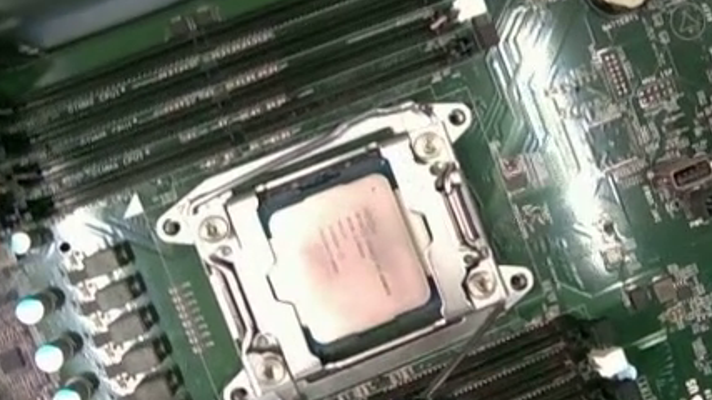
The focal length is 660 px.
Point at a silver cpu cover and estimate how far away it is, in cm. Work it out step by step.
Position in the image: (342, 245)
Edges: (221, 305), (474, 205)
Size in the image = √((474 - 221)² + (305 - 205)²) = 272 px
Physical size ≈ 8.3 cm
Depth = focal length · physical size / size in the image = 660 · 8.3 / 272 = 20.1 cm
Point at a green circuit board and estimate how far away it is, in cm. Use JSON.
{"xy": [586, 95], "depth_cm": 21.4}
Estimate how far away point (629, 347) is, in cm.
21.5
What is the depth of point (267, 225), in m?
0.198
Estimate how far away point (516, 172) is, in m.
0.212
